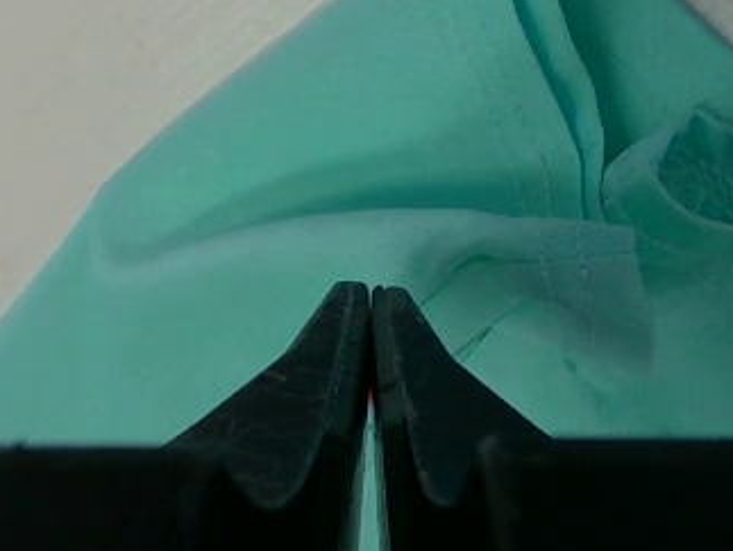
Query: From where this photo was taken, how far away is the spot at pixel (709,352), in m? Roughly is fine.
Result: 0.17 metres
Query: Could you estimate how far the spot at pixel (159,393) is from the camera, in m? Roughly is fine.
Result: 0.24 metres
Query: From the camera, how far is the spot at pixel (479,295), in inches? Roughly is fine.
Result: 7 inches
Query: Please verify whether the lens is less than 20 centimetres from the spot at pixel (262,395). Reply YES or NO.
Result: YES
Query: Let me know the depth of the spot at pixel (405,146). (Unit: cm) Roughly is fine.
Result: 19 centimetres
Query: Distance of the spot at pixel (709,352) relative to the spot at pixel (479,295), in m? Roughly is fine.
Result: 0.05 metres
